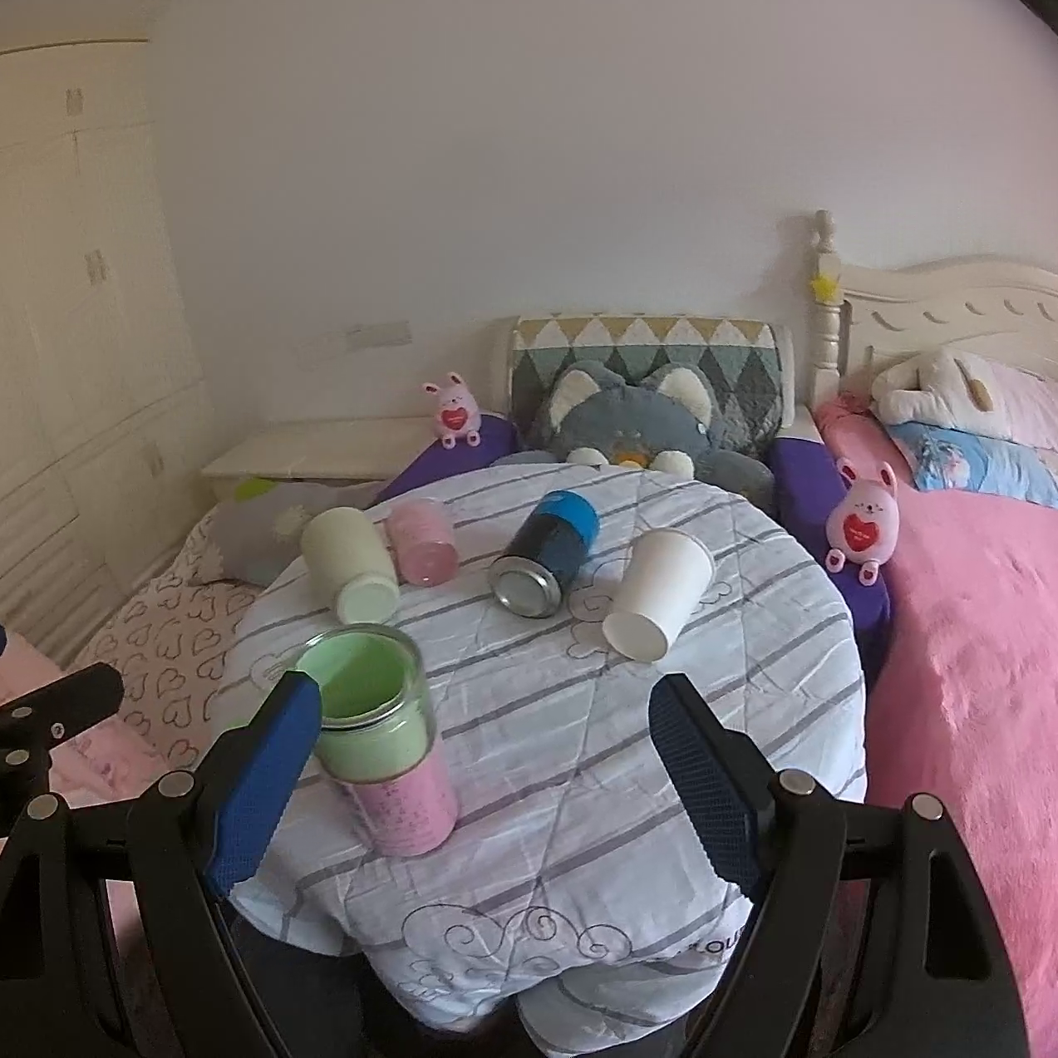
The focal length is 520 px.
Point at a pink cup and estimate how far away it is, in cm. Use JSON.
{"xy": [420, 530], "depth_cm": 47.2}
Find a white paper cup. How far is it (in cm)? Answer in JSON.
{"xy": [669, 572], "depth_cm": 36.1}
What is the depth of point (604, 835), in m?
0.25
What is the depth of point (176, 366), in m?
1.77
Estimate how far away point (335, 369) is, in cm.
167.5
